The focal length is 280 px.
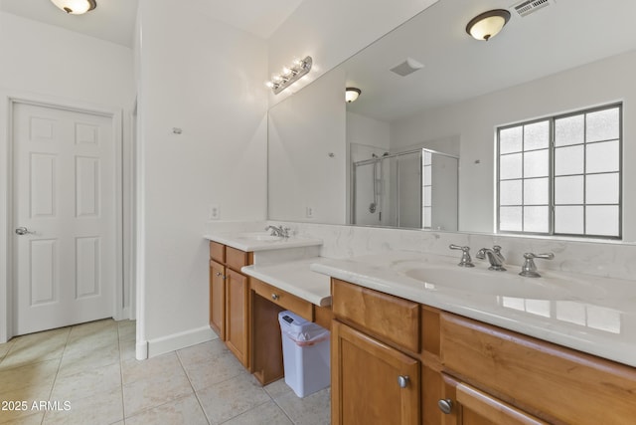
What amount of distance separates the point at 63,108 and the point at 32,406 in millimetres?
2351

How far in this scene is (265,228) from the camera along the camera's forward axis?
8.68ft

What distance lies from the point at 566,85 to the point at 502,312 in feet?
2.98

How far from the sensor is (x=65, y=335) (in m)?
2.41

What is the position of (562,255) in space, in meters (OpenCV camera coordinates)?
(0.84, 0.15, 0.97)

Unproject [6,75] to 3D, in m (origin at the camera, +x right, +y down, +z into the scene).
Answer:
(-2.56, -1.12, 2.31)

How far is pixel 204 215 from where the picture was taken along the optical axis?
234 cm

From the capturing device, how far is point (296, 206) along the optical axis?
2344 mm

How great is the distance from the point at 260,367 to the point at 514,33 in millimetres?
2099

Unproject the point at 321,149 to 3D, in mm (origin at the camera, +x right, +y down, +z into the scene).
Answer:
(26, -466, 2100)

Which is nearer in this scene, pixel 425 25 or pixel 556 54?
pixel 556 54

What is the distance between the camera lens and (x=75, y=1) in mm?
2109

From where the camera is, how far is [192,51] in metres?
2.27

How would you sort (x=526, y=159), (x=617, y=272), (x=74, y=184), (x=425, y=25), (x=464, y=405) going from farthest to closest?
1. (x=74, y=184)
2. (x=425, y=25)
3. (x=526, y=159)
4. (x=617, y=272)
5. (x=464, y=405)

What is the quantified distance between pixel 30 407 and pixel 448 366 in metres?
2.19

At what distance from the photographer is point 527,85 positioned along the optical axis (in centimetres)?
107

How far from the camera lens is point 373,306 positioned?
88cm

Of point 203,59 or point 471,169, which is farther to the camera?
point 203,59

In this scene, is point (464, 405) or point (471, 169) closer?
point (464, 405)

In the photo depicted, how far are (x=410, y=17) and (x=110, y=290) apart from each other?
3.35 meters

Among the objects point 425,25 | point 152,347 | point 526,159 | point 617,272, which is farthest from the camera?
point 152,347

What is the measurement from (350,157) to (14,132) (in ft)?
9.30

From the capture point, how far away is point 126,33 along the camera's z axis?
8.52ft
